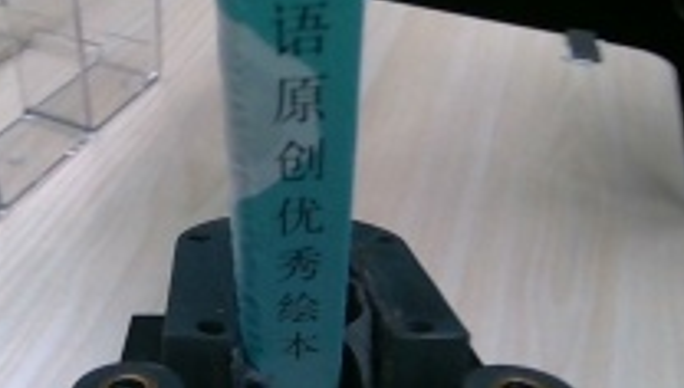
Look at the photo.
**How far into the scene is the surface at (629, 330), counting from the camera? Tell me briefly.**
The surface at (629, 330) is at a depth of 33.3 cm.

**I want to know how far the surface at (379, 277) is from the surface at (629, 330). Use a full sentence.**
The distance separating the surface at (379, 277) and the surface at (629, 330) is roughly 27.3 cm.

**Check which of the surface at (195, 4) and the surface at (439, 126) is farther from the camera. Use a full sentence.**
Between the surface at (439, 126) and the surface at (195, 4), the one that lies farther from the camera is the surface at (195, 4).

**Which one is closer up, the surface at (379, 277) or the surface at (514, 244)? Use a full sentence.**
Weighing the surface at (379, 277) against the surface at (514, 244) for camera distance, the nearer is the surface at (379, 277).

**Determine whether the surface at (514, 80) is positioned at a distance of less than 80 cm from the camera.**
yes

